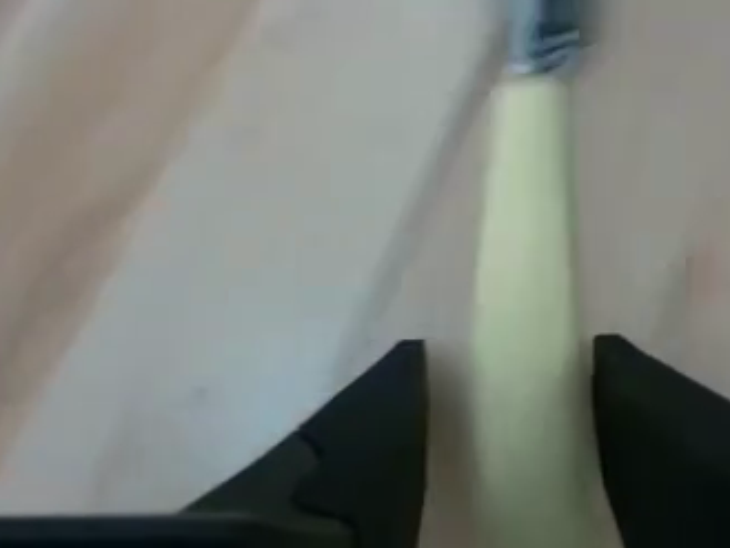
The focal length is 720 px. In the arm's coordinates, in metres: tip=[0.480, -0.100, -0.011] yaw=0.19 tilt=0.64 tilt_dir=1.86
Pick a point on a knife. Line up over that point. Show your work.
Knife: at (531, 265)
Spot straight below the gripper: (510, 373)
Error right in the picture ≈ 0.003 m
Error up in the picture ≈ 0.013 m
Picture right, in the arm's axes = (cos(yaw), sin(yaw)) = (cos(0.19), sin(0.19)) = (0.982, 0.189)
Picture up, in the arm's axes = (-sin(yaw), cos(yaw)) = (-0.189, 0.982)
Move = error right × picture right + error up × picture up = 0.003 × (0.982, 0.189) + 0.013 × (-0.189, 0.982) = (0.000, 0.013) m
Goal = tip + move = (0.480, -0.100) + (0.000, 0.013) = (0.480, -0.087) m
Length of the move = √(0.000² + 0.013²) = 0.013 m
Lined up before the move (within 0.02 m)? 0.013 < 0.02, so yes
